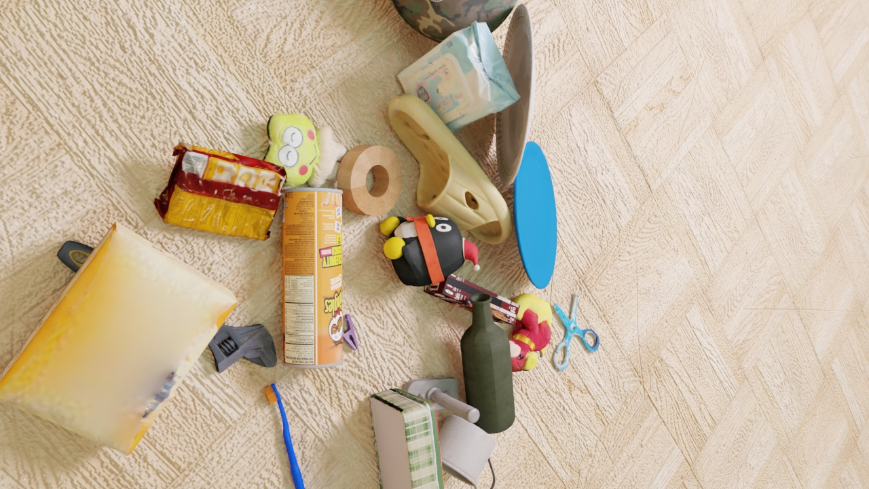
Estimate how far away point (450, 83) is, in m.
0.795
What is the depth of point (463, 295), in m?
0.910
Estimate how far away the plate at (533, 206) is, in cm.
95.2
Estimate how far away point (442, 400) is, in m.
0.840
